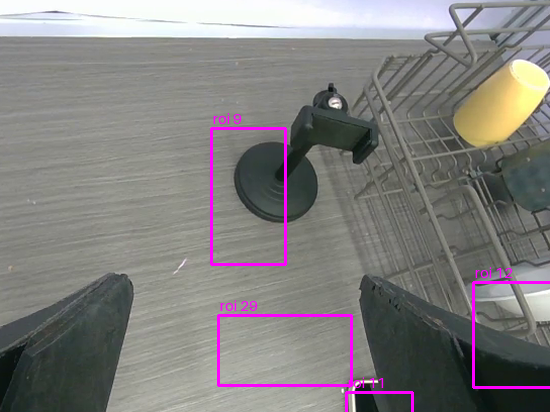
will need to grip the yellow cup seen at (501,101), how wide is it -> around 7.9 centimeters
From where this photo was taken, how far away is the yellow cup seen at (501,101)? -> around 52.0 centimeters
